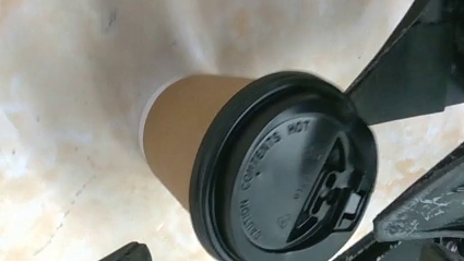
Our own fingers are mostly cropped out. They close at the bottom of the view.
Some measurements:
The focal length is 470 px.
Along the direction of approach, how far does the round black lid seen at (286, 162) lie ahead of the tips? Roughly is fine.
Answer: I'd say 0.05 m.
